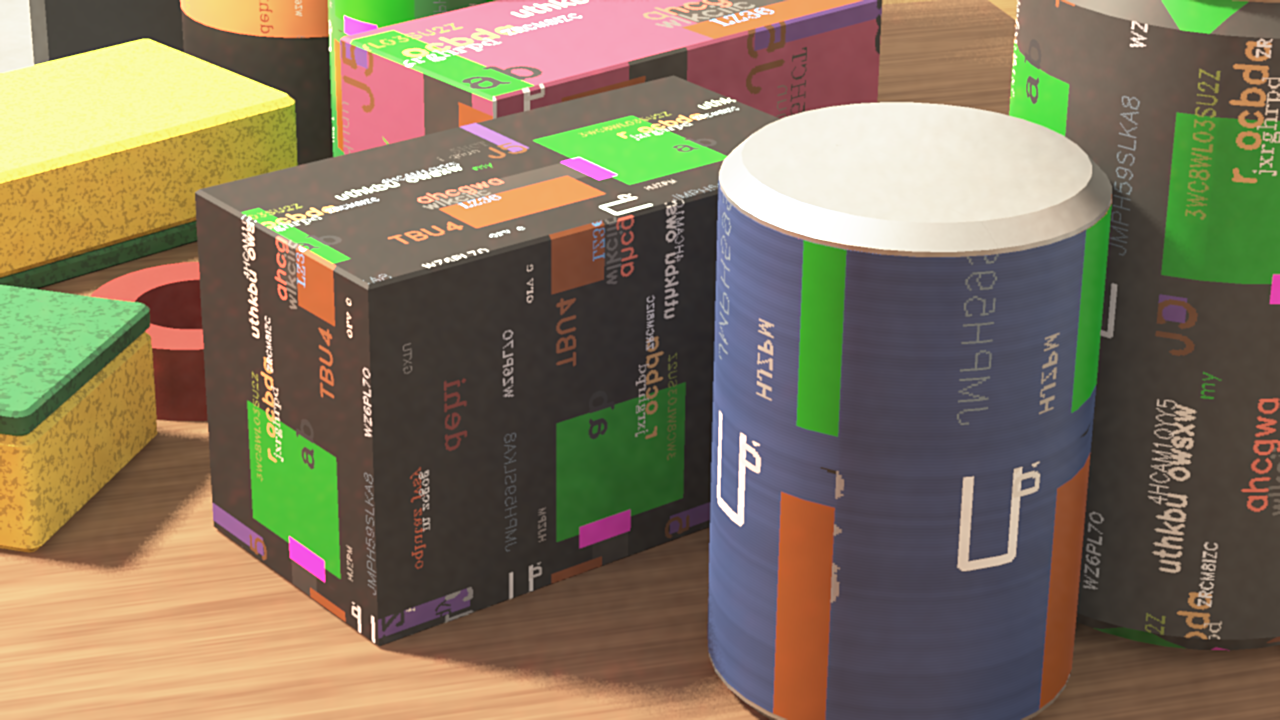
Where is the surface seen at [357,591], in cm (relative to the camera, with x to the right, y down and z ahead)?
(-5.8, 4.8, 58.0)

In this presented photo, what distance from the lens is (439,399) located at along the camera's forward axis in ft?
1.86

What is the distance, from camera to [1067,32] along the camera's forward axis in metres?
0.54

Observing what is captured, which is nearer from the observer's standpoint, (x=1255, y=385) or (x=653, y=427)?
(x=1255, y=385)

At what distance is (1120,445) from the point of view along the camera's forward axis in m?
0.56

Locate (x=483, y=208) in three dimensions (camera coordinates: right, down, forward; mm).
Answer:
(-33, -32, 584)

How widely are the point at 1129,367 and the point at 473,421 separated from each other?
0.435 feet

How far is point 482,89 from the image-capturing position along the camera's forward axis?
0.67 m

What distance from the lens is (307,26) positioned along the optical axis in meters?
0.82

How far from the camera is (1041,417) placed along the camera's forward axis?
52.0 centimetres

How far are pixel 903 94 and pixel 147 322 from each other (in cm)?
33.3

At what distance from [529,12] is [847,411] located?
0.24m

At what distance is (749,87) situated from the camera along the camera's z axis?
2.363ft

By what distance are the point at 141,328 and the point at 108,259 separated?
4.65 inches

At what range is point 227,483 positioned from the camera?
61.5 centimetres
